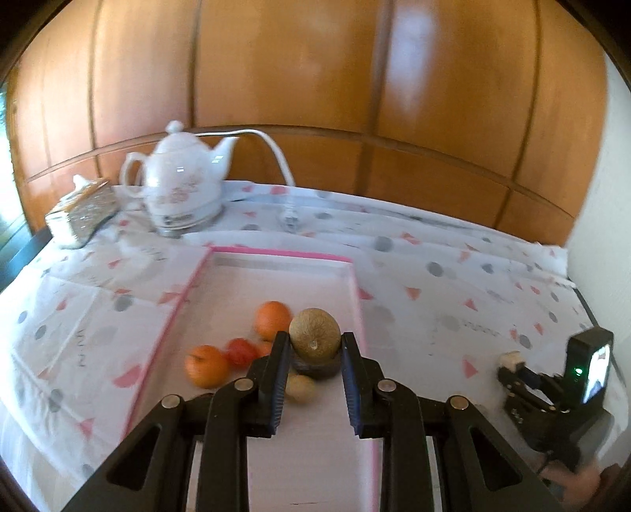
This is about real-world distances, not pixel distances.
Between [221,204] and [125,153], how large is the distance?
37.7 centimetres

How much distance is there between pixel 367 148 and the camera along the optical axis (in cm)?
43.0

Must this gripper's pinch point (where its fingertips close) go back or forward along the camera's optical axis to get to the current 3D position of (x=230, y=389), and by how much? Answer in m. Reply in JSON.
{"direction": "back", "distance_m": 0.061}

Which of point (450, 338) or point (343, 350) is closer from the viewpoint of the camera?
point (343, 350)

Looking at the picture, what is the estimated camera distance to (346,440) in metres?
0.162

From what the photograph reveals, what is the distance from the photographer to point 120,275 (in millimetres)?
282

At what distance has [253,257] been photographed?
0.306 metres

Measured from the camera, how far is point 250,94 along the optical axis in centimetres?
36.8

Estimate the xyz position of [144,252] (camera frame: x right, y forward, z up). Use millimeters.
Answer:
(-267, 315, 34)

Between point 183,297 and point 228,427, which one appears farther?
point 183,297

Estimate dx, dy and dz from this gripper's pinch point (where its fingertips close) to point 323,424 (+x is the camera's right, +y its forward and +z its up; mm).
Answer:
(8, 41, -89)

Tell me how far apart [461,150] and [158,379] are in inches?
24.65

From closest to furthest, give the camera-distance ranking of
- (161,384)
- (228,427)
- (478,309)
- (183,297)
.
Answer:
(228,427), (161,384), (183,297), (478,309)

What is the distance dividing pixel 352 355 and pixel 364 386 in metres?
0.020

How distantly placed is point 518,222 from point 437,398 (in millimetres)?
580

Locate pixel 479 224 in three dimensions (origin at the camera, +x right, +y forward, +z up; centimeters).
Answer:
(42.0, 49.9, 12.7)

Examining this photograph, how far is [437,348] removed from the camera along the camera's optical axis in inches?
9.74

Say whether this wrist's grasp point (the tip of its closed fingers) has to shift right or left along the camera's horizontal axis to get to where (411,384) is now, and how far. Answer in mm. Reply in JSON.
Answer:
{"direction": "right", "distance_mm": 97}

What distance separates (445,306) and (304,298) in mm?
200

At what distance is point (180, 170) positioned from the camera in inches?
12.58

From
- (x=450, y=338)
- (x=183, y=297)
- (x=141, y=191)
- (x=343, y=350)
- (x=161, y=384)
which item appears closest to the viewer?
(x=343, y=350)

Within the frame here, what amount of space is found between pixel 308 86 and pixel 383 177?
0.799 feet

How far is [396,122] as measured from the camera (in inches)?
15.24

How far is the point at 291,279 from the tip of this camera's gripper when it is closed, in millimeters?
177

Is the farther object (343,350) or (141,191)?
(141,191)

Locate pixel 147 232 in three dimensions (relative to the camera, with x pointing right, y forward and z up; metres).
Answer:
(-0.312, 0.372, 0.078)

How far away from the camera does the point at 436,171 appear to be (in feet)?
1.443
